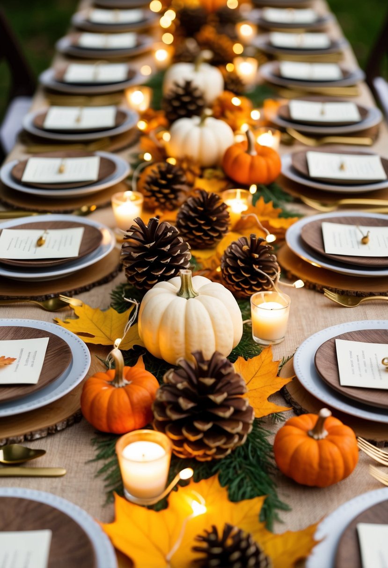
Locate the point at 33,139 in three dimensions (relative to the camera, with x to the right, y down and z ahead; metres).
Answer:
(-0.49, -0.44, 1.93)

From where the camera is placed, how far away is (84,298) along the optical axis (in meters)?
1.27

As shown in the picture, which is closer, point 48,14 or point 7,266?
point 7,266

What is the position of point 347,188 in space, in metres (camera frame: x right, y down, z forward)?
(0.39, -0.24, 1.60)

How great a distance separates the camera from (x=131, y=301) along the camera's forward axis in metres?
1.08

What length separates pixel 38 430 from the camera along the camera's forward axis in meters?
0.92

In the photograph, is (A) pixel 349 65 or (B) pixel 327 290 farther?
(A) pixel 349 65

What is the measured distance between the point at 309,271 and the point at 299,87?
45.9 inches

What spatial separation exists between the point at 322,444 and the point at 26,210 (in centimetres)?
103

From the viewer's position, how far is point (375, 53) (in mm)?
2830

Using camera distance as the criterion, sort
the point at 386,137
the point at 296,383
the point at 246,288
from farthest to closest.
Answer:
the point at 386,137 → the point at 246,288 → the point at 296,383

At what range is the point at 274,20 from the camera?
2924mm

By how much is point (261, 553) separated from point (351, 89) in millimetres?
1923

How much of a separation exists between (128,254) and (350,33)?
4.90m

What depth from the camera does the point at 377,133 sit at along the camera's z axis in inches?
78.1

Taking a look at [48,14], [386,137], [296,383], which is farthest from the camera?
[48,14]

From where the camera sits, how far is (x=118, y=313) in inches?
45.6

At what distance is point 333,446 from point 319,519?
0.09 metres

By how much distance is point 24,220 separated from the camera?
56.4 inches

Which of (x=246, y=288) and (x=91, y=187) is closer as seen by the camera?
(x=246, y=288)

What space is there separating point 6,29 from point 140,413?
7.54 feet

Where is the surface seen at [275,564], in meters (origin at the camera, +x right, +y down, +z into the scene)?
(0.09, 0.32, 0.72)

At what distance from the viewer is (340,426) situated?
33.5 inches
